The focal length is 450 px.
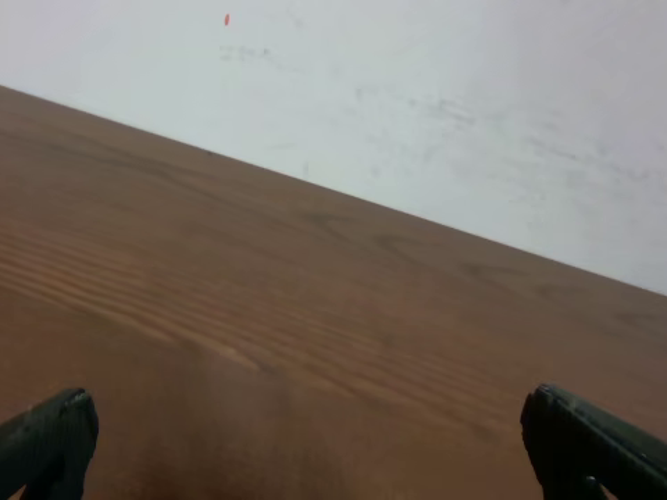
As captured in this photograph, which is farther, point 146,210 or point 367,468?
point 146,210

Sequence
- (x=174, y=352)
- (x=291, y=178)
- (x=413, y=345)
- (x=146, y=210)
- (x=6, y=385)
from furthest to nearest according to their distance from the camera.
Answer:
1. (x=291, y=178)
2. (x=146, y=210)
3. (x=413, y=345)
4. (x=174, y=352)
5. (x=6, y=385)

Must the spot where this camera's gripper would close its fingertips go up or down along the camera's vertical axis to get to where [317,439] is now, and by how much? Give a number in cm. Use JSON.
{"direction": "down", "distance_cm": 8.5}

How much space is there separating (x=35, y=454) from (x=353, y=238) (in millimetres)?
460

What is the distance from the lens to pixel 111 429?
0.806ft

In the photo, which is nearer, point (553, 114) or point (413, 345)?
point (413, 345)

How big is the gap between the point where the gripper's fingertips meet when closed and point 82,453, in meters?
0.046

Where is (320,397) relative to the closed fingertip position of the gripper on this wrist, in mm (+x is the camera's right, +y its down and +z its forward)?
(-4, 68, 216)

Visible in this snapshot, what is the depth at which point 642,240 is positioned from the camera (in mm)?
619

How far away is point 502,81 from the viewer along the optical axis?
1.761ft

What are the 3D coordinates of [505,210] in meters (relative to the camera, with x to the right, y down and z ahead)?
(0.229, -0.053, 0.615)

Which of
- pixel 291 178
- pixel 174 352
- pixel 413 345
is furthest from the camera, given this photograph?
pixel 291 178

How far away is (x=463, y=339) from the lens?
422 mm

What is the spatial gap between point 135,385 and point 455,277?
359 mm

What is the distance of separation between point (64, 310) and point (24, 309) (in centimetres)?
2.5

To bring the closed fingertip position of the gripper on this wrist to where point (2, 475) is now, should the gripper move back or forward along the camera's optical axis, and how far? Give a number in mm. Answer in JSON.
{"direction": "back", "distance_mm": 31}

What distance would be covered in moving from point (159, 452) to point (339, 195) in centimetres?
42.4

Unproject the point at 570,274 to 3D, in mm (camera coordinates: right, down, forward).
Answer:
(319, 33, 621)

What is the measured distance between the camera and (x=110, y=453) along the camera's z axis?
0.769 feet

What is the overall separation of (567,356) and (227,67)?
1.649 ft

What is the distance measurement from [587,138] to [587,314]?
8.40 inches

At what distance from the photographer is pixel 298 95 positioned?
1.852 feet

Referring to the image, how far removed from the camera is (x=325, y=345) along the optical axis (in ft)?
1.173

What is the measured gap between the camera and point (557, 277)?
60.0cm

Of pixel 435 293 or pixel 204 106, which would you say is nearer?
pixel 435 293

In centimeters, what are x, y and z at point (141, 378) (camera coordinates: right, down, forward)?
(-12.2, 8.1, 27.9)

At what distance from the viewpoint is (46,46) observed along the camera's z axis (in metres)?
0.562
